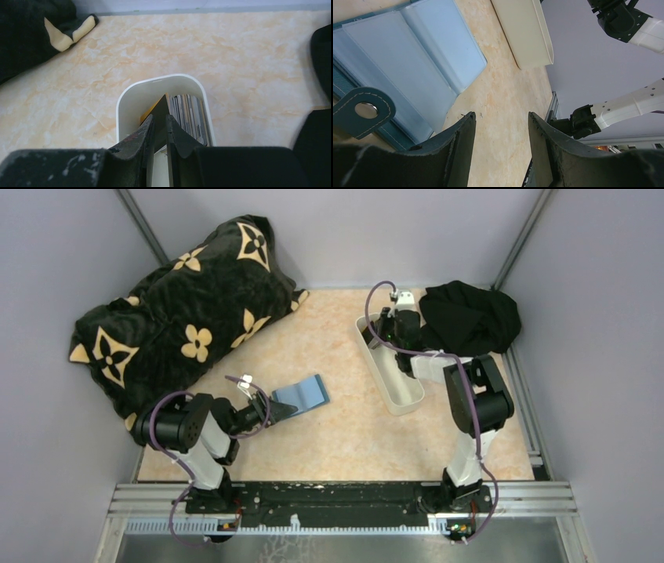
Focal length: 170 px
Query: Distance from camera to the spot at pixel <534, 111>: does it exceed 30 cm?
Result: yes
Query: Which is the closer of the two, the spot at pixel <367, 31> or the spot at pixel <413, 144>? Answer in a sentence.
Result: That's the spot at pixel <367, 31>.
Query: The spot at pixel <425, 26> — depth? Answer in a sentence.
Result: It's about 15.6 cm away.
